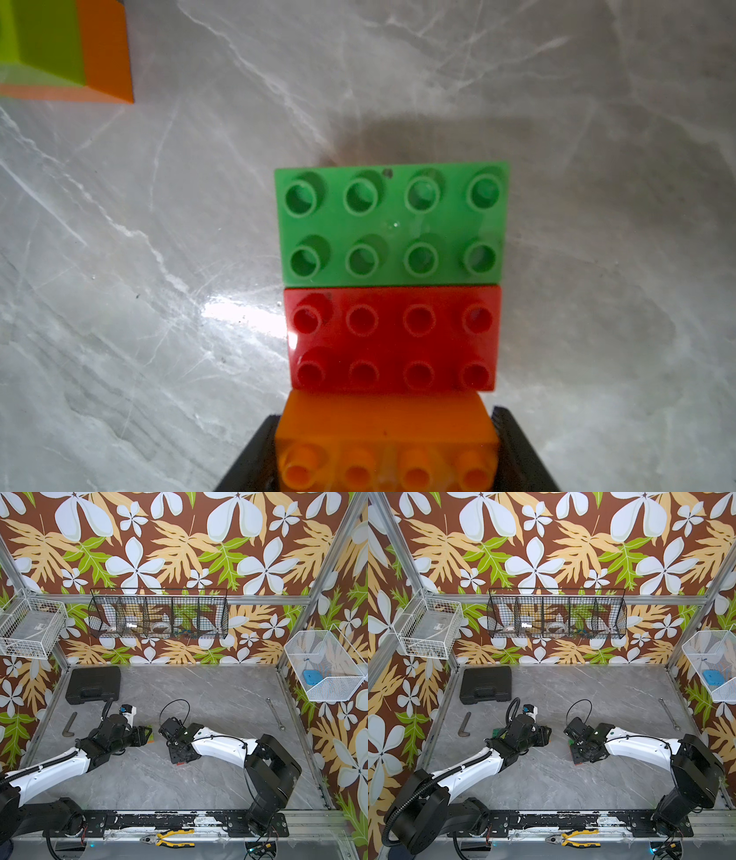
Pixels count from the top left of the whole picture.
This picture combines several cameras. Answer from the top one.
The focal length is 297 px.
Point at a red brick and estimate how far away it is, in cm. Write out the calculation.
Pixel: (393, 338)
Endpoints: (288, 342), (498, 339)
Apparent size = √((498 - 288)² + (342 - 339)²) = 210 px
Real size ≈ 6.1 cm
Distance from the camera = focal length × real size / apparent size = 297 × 6.1 / 210 = 8.6 cm
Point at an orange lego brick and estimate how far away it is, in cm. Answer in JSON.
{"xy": [382, 427], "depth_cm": 8.4}
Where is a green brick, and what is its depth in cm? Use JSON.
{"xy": [391, 224], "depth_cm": 8.2}
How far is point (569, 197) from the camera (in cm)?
11.5
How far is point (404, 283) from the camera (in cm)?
8.4
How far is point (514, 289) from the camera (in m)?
0.124
